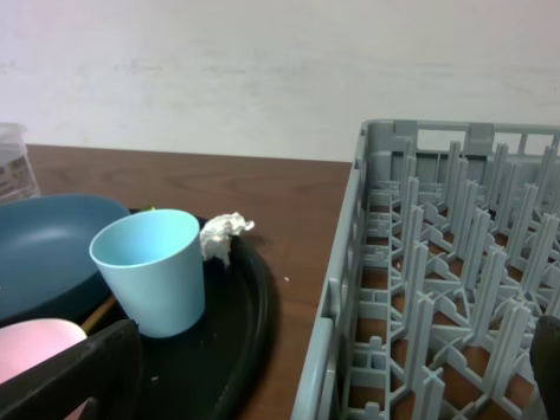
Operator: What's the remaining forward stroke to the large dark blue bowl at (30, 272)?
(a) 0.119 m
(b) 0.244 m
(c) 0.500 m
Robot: (b)
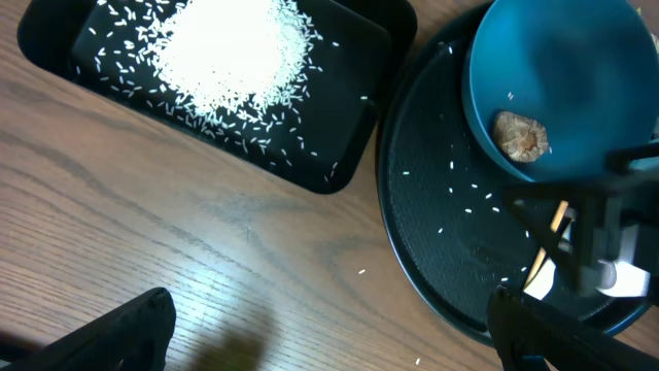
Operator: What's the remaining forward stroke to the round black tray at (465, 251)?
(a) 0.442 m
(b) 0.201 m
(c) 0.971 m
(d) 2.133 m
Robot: (b)
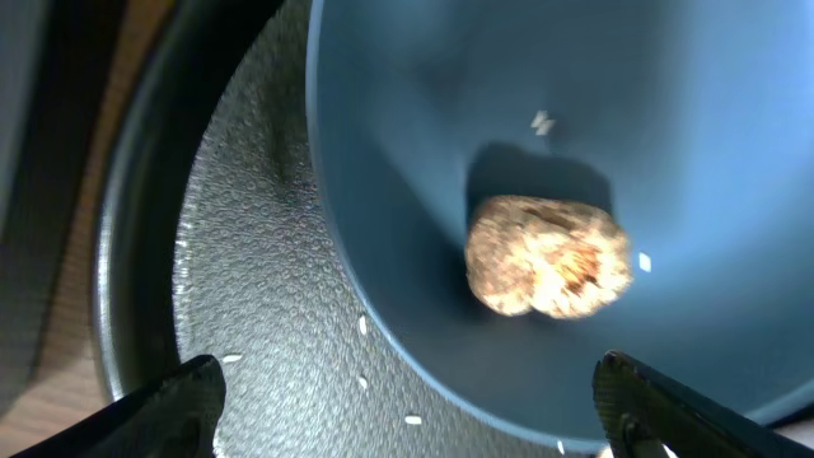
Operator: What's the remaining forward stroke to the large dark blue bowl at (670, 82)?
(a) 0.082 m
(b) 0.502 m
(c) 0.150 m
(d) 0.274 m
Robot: (a)
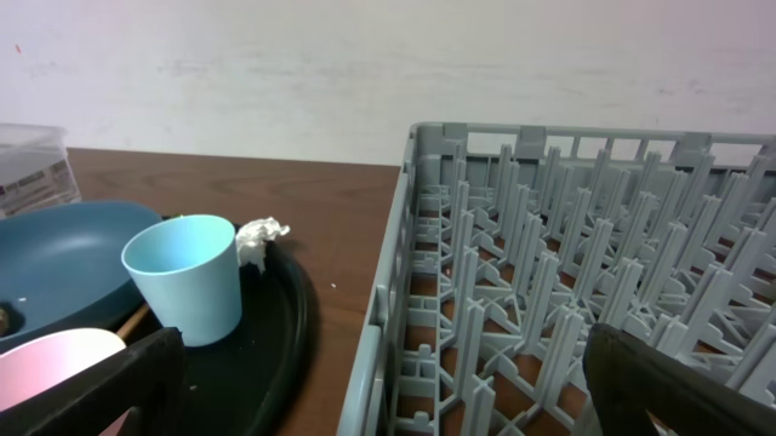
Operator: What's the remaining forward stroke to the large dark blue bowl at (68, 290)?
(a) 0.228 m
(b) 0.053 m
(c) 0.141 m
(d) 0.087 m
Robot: (a)
